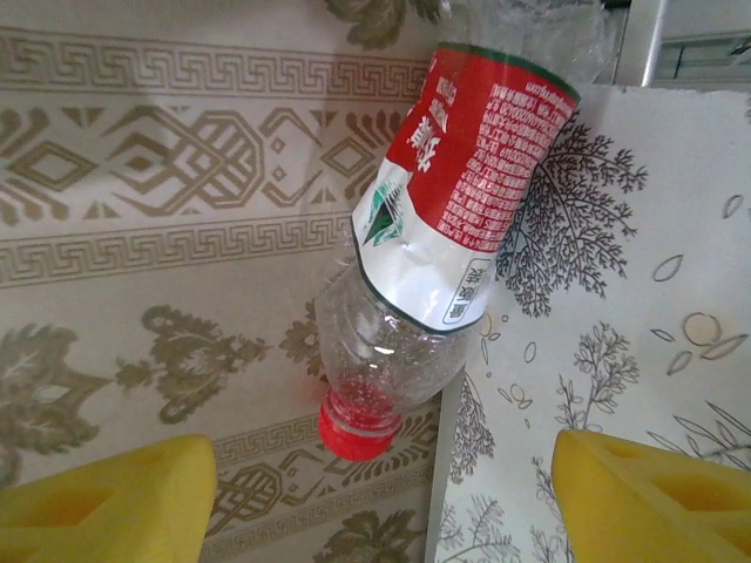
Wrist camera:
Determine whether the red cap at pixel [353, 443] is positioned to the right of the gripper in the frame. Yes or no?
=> no
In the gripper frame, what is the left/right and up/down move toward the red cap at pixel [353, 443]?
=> To line the gripper up with the red cap at pixel [353, 443] in its own frame, it should move 1.0 cm left and 5.9 cm down.
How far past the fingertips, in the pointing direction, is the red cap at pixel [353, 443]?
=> The red cap at pixel [353, 443] is 6.3 cm ahead.
